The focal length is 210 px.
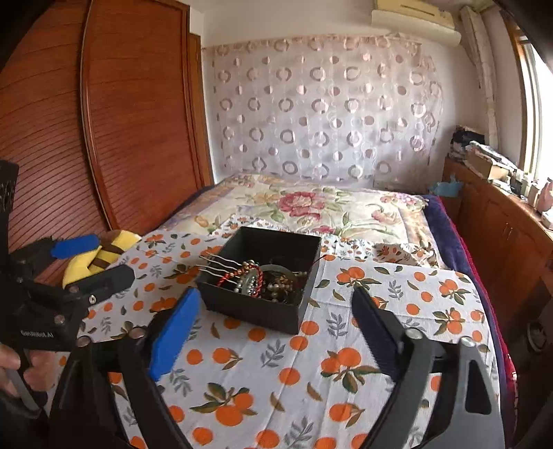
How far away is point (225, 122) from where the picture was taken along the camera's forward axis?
200.4cm

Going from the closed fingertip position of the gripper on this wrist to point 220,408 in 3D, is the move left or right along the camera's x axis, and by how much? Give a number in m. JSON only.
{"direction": "left", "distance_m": 0.055}

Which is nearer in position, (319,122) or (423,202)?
(423,202)

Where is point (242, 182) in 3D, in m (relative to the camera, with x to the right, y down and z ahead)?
(-0.219, -0.338, 1.389)

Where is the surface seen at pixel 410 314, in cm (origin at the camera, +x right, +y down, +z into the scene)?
(17.8, 10.8, 22.6)

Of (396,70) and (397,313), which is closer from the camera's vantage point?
(397,313)

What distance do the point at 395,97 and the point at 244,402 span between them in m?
2.151

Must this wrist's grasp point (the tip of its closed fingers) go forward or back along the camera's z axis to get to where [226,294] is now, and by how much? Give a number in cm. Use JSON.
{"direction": "forward", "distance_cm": 9.4}

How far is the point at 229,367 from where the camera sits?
0.637 ft

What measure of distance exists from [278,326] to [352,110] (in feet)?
6.458

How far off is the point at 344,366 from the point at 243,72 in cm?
231.5

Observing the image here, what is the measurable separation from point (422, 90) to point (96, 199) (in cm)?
245.7

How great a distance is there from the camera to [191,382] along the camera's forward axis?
174mm

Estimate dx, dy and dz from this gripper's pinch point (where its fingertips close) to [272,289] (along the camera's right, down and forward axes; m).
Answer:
(-0.005, 0.032, 0.123)

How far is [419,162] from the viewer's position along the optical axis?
63.10 inches

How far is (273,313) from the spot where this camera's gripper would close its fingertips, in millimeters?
97

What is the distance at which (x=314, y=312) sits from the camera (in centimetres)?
25.3

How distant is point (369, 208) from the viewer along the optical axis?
106.1cm

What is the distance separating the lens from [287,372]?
18.7 centimetres

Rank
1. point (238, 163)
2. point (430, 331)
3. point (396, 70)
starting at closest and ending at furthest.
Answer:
point (430, 331) → point (396, 70) → point (238, 163)

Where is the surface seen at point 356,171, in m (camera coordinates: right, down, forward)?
(0.783, -0.598, 1.908)

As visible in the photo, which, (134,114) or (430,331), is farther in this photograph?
(134,114)

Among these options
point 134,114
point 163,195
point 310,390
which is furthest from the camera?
point 163,195

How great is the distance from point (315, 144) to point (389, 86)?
94.3 cm

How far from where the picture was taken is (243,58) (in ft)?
5.167

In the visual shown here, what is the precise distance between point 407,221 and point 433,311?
0.867 meters

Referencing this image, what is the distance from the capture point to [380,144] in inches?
66.68
